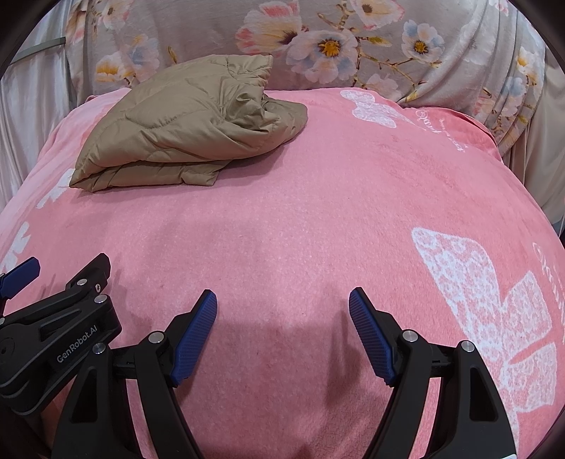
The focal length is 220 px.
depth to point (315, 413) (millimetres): 82
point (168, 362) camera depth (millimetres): 60
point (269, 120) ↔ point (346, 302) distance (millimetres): 166
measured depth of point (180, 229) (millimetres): 168
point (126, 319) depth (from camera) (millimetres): 111
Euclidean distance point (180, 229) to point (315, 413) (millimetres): 164
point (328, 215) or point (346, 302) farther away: point (328, 215)
